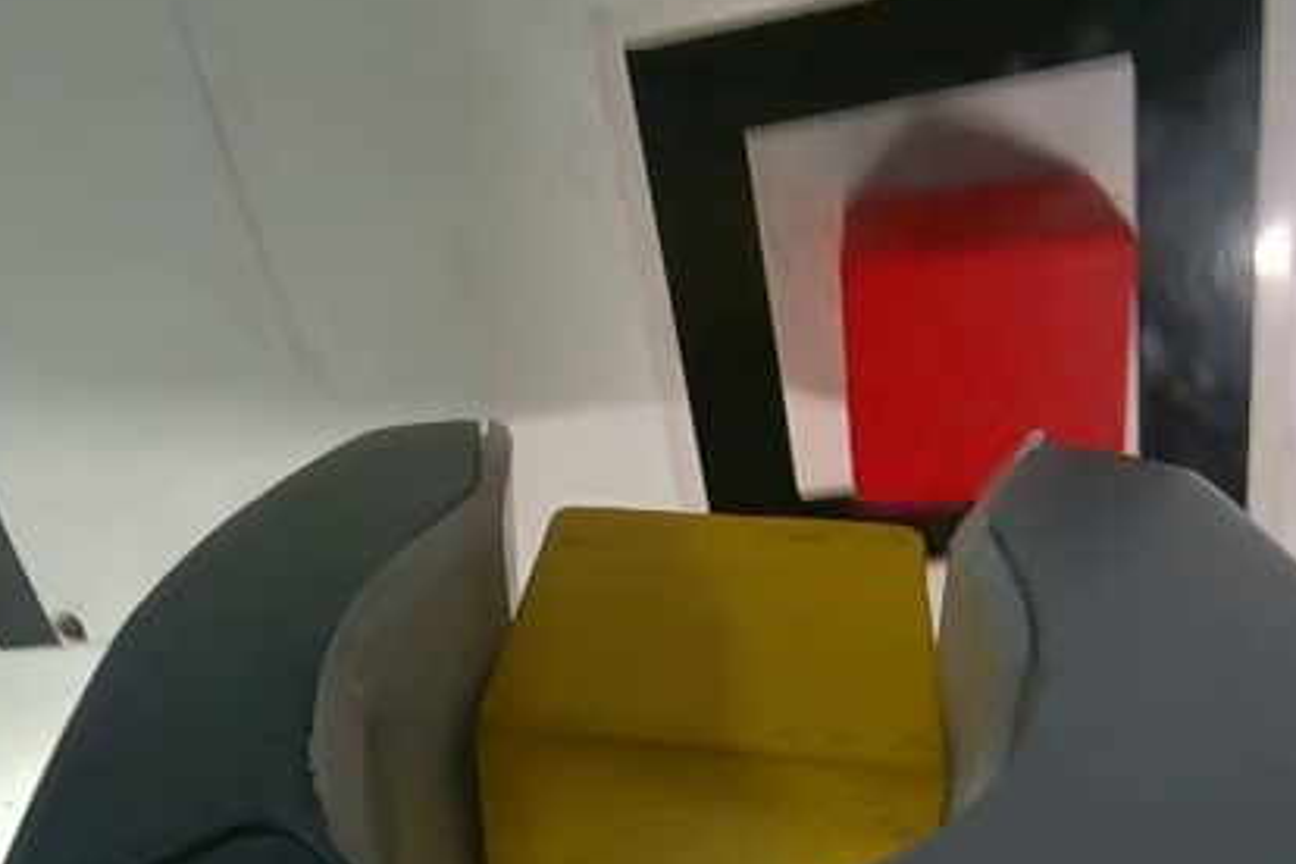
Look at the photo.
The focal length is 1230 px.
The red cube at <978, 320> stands 0.04 metres high.
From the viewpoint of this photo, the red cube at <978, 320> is 0.18 metres away.
